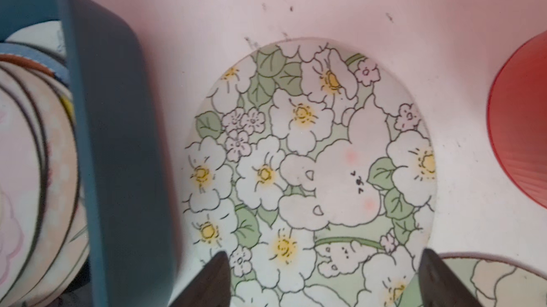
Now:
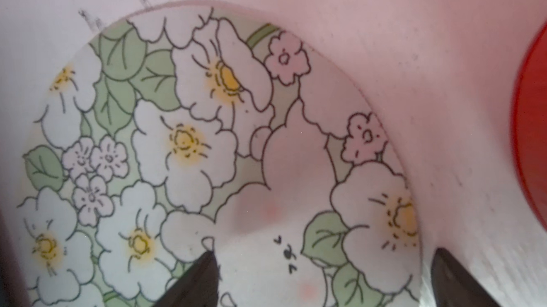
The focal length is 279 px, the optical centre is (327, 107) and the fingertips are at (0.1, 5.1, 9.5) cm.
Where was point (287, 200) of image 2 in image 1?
[360, 150]
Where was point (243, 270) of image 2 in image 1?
[329, 191]
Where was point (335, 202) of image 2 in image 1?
[388, 152]
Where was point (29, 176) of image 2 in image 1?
[197, 129]
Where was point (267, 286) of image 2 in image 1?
[344, 201]
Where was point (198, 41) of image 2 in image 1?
[317, 59]
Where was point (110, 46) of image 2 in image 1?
[263, 57]
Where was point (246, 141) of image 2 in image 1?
[339, 115]
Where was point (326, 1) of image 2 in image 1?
[391, 45]
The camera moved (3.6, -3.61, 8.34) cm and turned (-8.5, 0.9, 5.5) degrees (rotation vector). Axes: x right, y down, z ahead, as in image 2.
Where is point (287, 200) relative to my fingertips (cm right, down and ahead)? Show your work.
In image 1: (360, 150)
Lens distortion: small
Without the rotation = (360, 150) rotated by (8.5, -0.9, -5.5) degrees = (357, 105)
Parallax in y = 105 - 200 = -95 px
Pixels from centre = 105 - 107 = -2 px
Depth = (focal length * move down - pixels from centre * move ahead) / parallax = (279 * (-3.61) - (-2) * 8.34) / (-95) = (-1007.19 - (-16.68)) / (-95) = -990.51 / (-95) = 10.4 cm
Right of the camera: about -1.5 cm
Down from the camera: about 3.3 cm
From the fingertips = (right, down, depth) - fingertips = (-1.5, 3.3, 10.4) - (0.1, 5.1, 9.5) = (-1.6, -1.8, 0.9) cm
Would closing now pinch that exact spot? no
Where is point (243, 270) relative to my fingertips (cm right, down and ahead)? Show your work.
In image 1: (329, 191)
Lens distortion: small
Without the rotation = (329, 191) rotated by (8.5, -0.9, -5.5) degrees = (330, 147)
Parallax in y = 147 - 270 = -123 px
Pixels from centre = 147 - 107 = 40 px
Depth = (focal length * move down - pixels from centre * move ahead) / parallax = (279 * (-3.61) - 40 * 8.34) / (-123) = (-1007.19 - 333.6) / (-123) = -1340.79 / (-123) = 10.9 cm
Right of the camera: about -3.3 cm
Down from the camera: about 6.0 cm
From the fingertips = (right, down, depth) - fingertips = (-3.3, 6.0, 10.9) - (0.1, 5.1, 9.5) = (-3.4, 0.9, 1.4) cm
Would closing now pinch that exact spot? maybe
